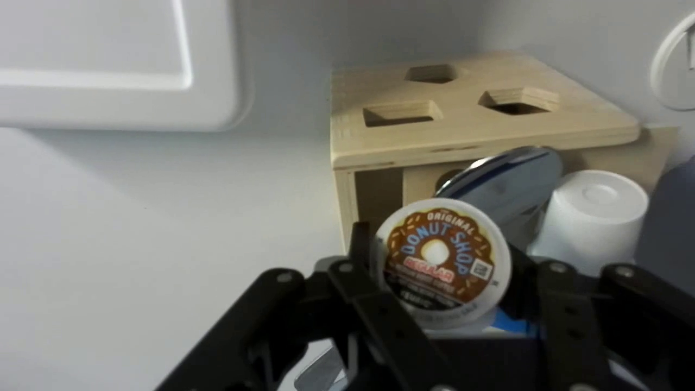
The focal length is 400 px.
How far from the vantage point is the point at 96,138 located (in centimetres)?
31.5

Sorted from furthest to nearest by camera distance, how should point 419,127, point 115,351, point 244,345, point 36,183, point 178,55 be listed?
point 115,351, point 36,183, point 419,127, point 178,55, point 244,345

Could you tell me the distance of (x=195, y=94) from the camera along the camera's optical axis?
0.567 feet

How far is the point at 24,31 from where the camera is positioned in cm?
16.1

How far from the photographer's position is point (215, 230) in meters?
0.374

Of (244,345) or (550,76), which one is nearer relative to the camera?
(244,345)

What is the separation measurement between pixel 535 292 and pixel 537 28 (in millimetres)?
253

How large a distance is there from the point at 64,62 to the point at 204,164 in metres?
0.169

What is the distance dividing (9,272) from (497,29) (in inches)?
19.34

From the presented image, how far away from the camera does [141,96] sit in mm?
173

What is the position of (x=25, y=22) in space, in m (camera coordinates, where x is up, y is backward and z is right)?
(0.070, -0.159, -0.130)

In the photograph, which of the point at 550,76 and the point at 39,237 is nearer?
the point at 550,76

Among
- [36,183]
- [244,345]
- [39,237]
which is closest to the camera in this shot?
[244,345]

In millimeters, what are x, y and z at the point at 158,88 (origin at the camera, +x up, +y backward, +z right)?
(47, -172, -82)

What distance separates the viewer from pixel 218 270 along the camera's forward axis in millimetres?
403

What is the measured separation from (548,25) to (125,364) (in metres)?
0.563

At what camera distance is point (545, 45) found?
0.297m

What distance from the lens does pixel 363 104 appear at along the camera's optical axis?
23.0cm

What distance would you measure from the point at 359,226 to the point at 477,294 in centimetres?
5.0

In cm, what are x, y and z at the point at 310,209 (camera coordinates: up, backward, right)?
(-1.2, -36.8, -3.7)

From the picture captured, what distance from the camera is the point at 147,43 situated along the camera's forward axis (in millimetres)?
164

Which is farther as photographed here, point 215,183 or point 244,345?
point 215,183

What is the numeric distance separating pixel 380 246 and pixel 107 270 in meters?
0.355
